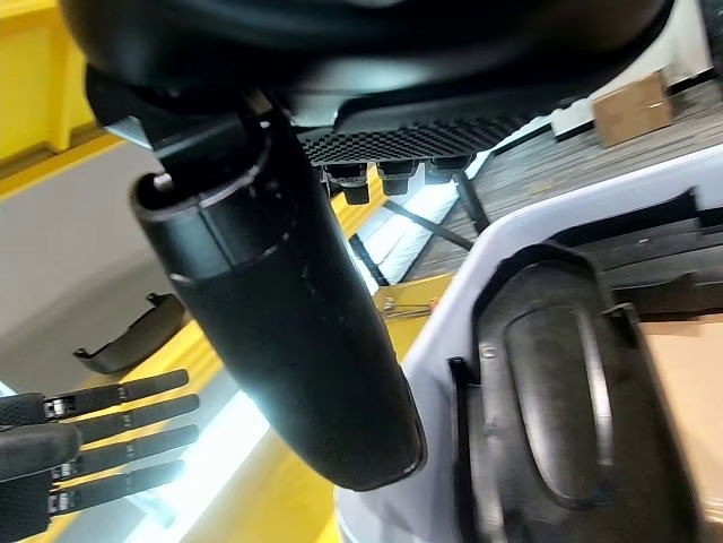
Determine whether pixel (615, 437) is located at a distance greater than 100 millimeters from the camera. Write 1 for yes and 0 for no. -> 1
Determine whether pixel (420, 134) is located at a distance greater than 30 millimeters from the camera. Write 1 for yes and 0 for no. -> 1
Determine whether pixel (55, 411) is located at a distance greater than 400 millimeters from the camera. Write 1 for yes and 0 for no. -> 0
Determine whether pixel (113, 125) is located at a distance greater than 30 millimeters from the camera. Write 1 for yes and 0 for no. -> 1
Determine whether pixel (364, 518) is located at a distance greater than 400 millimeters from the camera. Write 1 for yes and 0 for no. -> 0
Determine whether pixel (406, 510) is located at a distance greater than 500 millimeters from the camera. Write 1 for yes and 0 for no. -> 0
